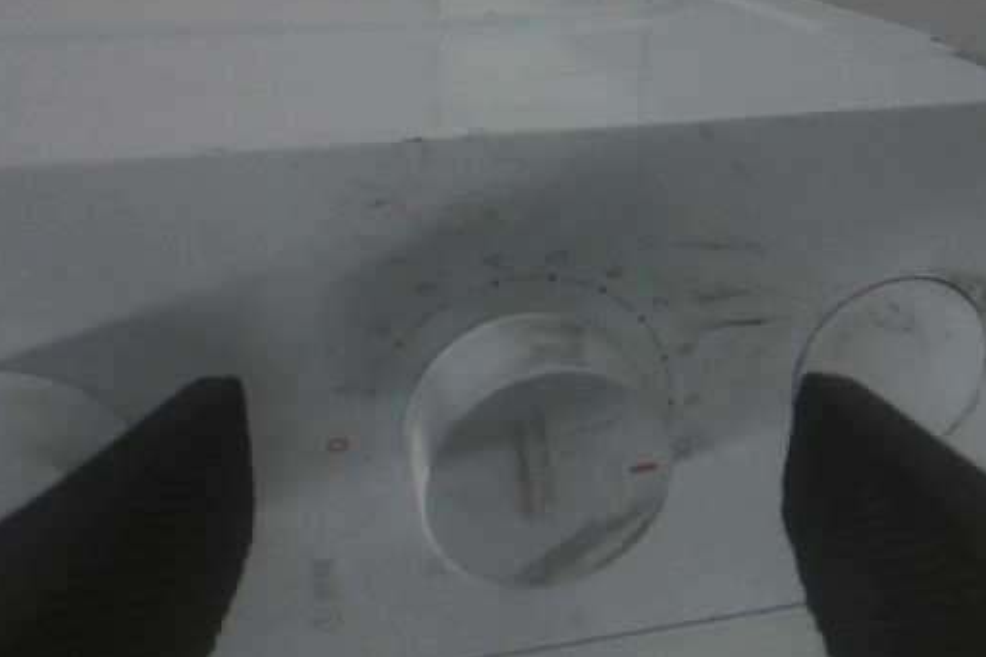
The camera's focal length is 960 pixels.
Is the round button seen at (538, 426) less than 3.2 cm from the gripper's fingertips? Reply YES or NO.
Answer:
YES
